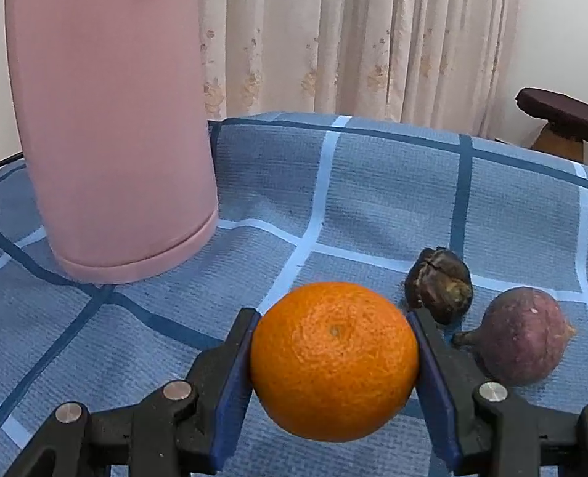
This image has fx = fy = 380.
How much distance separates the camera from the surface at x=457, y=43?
In this image, the depth of the surface at x=457, y=43 is roughly 158.0 centimeters.

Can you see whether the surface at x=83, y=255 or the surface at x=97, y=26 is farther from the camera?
Checking the surface at x=83, y=255 against the surface at x=97, y=26, the farther from the camera turns out to be the surface at x=83, y=255.

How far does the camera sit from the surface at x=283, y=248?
The z-distance from the camera to the surface at x=283, y=248 is 25.7 centimeters.

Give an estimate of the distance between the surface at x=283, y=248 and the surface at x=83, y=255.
A straight line from the surface at x=283, y=248 to the surface at x=83, y=255 would be 13.4 centimeters long.

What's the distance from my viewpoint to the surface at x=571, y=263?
The surface at x=571, y=263 is at a depth of 22.7 centimeters.

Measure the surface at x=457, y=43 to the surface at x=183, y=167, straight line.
The segment joining the surface at x=457, y=43 and the surface at x=183, y=167 has a length of 185.9 centimeters.

